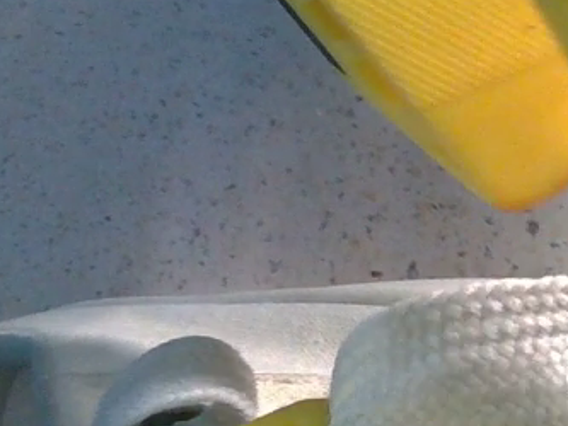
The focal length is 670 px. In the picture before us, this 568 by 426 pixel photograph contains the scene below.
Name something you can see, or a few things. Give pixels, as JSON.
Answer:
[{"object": "flat white lace", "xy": [533, 358]}]

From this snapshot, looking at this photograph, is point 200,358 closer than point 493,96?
No

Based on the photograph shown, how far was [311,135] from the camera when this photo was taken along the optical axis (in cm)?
22.8

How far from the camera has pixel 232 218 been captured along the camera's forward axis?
0.782 feet

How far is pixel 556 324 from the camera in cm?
7.3

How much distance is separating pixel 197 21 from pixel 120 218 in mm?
87

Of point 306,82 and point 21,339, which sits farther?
point 306,82

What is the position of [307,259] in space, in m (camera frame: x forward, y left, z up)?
(0.216, -0.008, -0.015)

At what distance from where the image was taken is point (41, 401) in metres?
0.144

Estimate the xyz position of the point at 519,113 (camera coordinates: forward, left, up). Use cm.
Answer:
(9.4, -3.4, 1.4)

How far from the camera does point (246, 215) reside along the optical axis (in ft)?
0.772

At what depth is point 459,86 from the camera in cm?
9.1

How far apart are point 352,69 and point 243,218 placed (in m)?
0.136

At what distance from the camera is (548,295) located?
74 mm

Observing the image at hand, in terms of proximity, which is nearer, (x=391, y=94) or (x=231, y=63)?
(x=391, y=94)

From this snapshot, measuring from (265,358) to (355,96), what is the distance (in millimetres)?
107

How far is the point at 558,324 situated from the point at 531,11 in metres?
0.044

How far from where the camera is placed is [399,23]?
88mm
